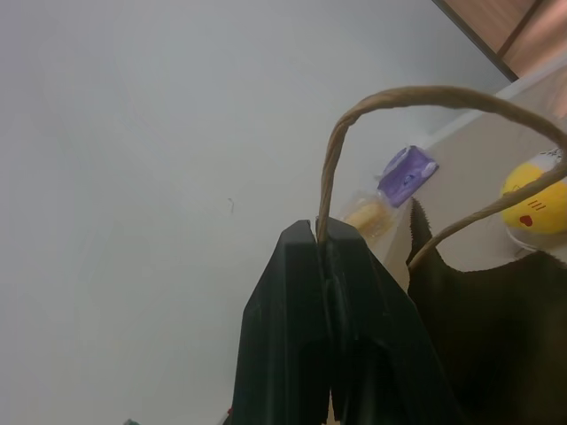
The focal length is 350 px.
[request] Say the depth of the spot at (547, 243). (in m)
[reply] Around 0.285 m.
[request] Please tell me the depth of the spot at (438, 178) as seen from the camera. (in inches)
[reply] Around 23.9 in.
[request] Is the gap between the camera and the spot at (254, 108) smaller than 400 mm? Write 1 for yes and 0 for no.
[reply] 0
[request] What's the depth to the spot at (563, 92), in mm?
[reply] Around 469 mm.
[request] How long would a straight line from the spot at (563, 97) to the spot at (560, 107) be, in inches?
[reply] Around 1.0 in.
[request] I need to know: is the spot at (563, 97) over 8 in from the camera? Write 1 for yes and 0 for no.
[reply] 1
